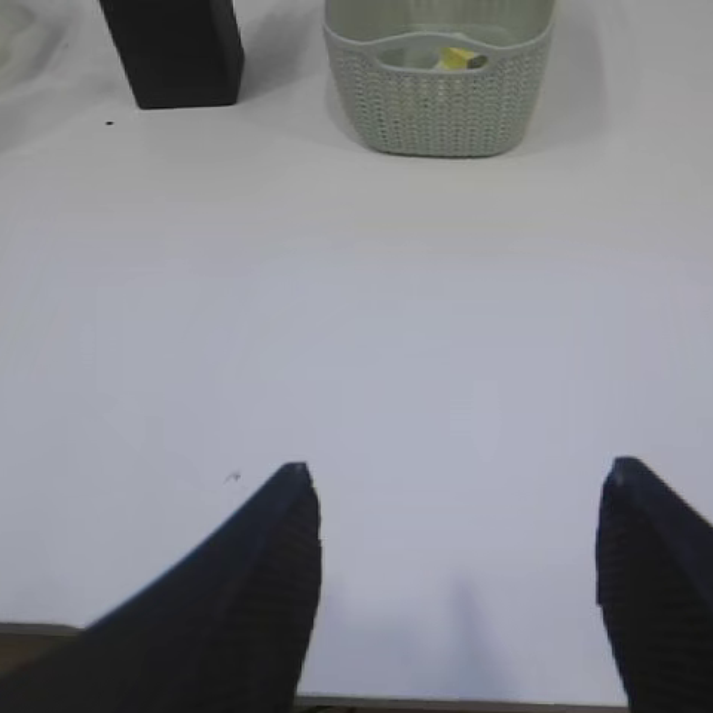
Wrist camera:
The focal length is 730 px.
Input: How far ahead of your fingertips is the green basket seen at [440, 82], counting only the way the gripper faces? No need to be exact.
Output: 0.39 metres
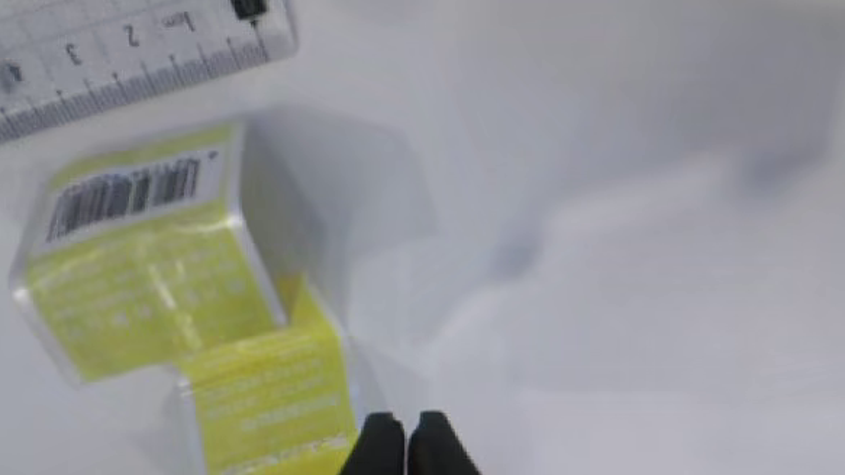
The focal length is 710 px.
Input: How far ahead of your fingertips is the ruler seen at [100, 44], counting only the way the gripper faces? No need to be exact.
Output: 0.03 metres
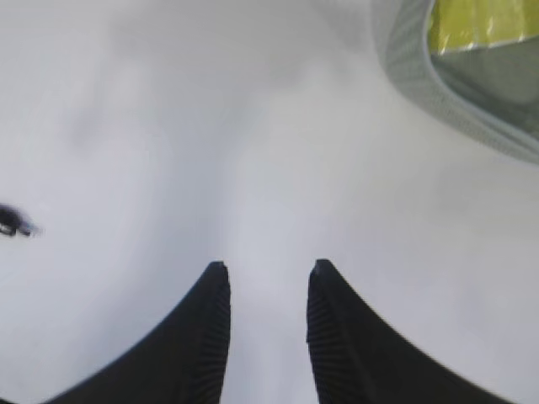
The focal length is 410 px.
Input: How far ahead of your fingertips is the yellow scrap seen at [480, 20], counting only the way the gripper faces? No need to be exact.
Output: 0.20 metres
